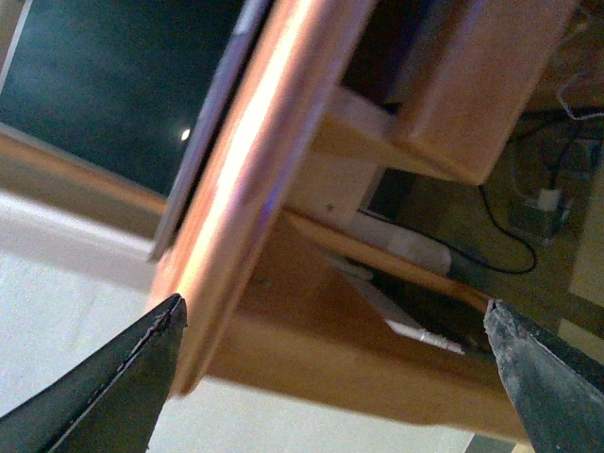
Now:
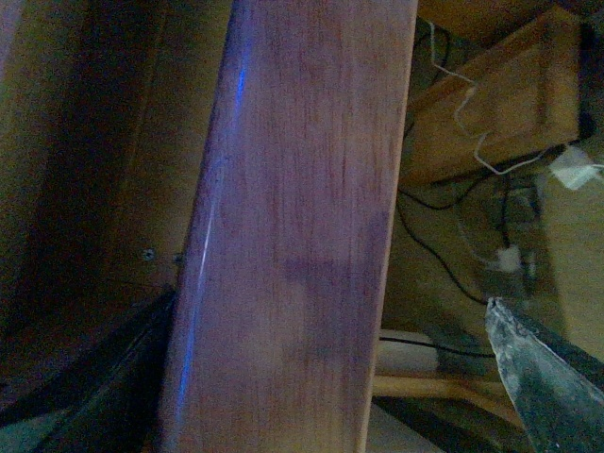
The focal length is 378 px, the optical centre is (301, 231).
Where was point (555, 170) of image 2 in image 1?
out of view
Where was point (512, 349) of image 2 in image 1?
on the gripper
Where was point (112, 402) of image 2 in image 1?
on the gripper
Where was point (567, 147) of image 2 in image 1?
out of view
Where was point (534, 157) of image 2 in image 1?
out of view
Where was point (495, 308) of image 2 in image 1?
on the gripper
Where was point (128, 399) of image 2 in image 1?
on the gripper
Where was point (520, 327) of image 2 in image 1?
on the gripper
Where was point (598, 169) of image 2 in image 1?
out of view
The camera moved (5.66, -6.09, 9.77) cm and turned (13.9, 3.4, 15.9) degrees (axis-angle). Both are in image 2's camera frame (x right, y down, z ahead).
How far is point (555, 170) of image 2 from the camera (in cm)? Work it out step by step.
In image 1: out of view, so can't triangulate
Estimated depth ≈ 70.7 cm
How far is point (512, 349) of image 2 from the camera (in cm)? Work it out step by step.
In image 1: it moves with the camera, so can't triangulate
Estimated depth ≈ 9.0 cm
